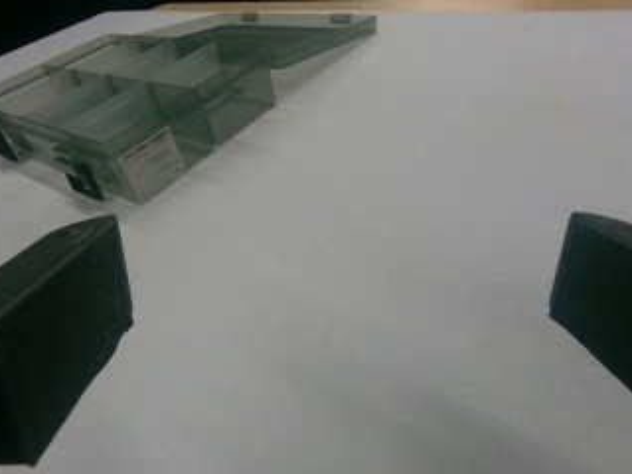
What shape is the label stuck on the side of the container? Rectangular
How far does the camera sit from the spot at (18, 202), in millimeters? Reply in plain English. It's 268 millimeters away.
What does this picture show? It shows a translucent compartment box with its lid open on a white surface, seen from between two dark gripper fingers.
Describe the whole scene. An open, see-through greenish-grey plastic box with divided compartments sits on a white surface at the upper left. Two dark gripper fingers reach in from the left and right edges, and the surface between them is empty. A strip of light brown and a dark area show along the top edge.
